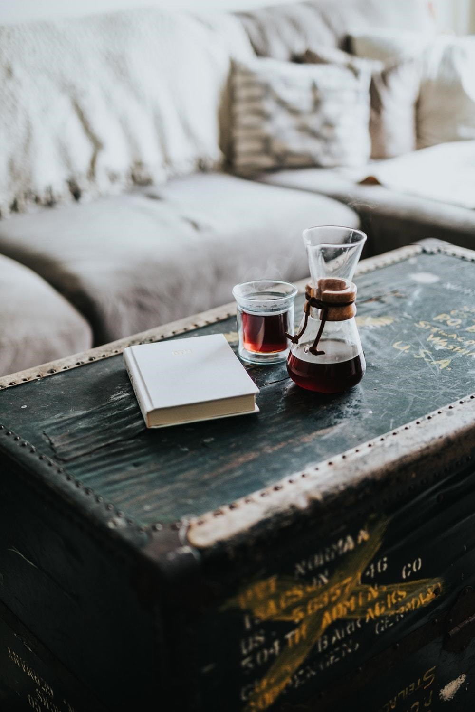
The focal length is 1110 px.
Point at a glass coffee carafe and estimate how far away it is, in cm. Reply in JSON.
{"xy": [329, 314], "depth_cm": 141.4}
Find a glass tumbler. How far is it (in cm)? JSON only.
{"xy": [264, 320], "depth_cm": 151.7}
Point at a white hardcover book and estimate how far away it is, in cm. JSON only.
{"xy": [189, 381], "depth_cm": 142.1}
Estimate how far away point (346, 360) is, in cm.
142.8
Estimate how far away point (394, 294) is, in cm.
178.6
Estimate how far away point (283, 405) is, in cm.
143.3
